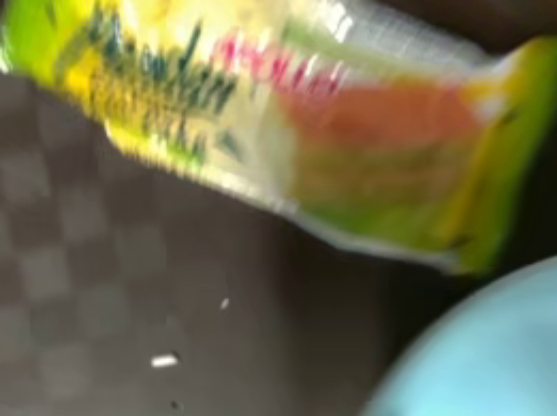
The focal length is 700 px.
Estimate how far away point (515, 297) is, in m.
0.164
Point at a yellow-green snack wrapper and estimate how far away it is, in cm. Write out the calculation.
Position in the image: (257, 80)
Opposite edges: (8, 5), (526, 165)
Span in the image = √((526 - 8)² + (165 - 5)²) = 542 px
True span ≈ 12.5 cm
Distance from the camera = focal length × true span / span in the image = 700 × 12.5 / 542 = 16.1 cm
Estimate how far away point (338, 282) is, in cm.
16.9
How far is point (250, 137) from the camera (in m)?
0.159
